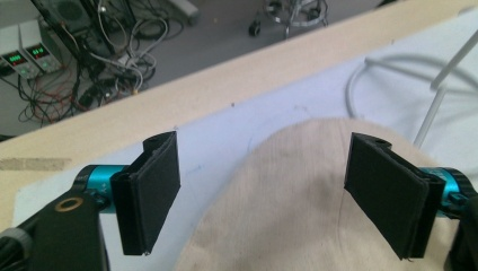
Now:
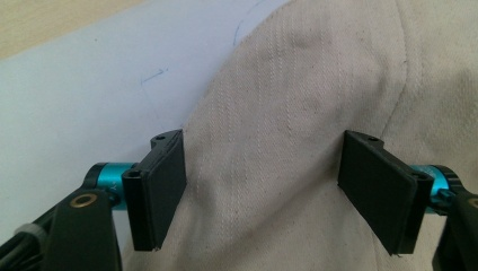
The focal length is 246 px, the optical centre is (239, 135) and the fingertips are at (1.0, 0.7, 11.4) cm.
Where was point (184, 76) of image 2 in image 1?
[214, 170]
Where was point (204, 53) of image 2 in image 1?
[228, 155]
